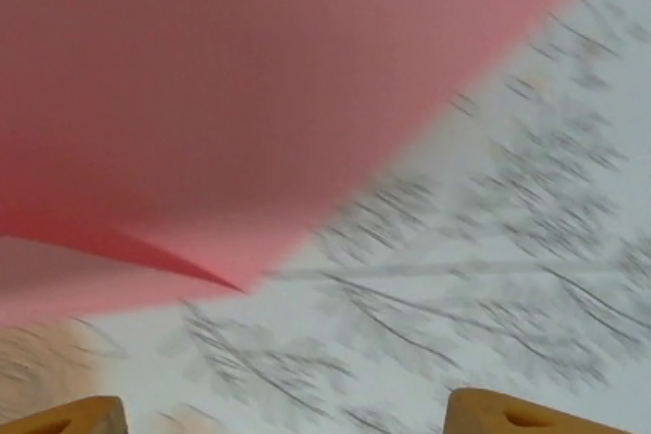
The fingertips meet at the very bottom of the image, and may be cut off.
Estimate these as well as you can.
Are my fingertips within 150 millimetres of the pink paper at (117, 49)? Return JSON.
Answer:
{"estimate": true}
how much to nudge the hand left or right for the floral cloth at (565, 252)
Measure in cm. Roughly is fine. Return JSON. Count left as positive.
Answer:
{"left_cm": -7}
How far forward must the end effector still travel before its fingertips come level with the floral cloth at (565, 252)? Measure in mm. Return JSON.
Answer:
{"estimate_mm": 69}
